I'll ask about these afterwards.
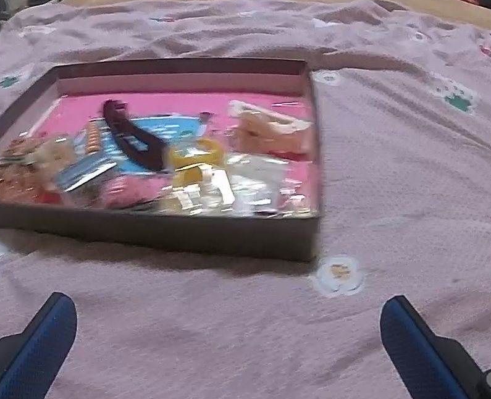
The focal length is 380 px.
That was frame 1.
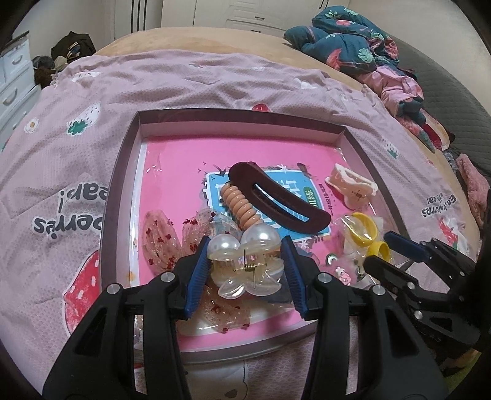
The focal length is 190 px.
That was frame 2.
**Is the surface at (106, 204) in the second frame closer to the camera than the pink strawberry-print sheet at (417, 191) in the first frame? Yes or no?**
Yes

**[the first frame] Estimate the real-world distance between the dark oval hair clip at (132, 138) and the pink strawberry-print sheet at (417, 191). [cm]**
23.9

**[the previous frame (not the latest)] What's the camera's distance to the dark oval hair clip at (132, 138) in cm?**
31.4

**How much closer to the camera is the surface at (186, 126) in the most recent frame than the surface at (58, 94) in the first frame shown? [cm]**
20.9

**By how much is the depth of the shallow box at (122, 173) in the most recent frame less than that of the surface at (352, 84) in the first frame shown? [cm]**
25.8

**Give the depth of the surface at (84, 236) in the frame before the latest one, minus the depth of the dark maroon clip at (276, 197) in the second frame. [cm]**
7.8

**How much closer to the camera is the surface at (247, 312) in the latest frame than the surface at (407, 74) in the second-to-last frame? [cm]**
28.1

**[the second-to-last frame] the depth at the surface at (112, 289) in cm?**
21.8

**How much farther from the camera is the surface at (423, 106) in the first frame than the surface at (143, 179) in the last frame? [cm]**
17.8

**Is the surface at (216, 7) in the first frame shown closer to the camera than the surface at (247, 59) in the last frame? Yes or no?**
No

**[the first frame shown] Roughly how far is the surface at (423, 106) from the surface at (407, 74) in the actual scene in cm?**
6.8

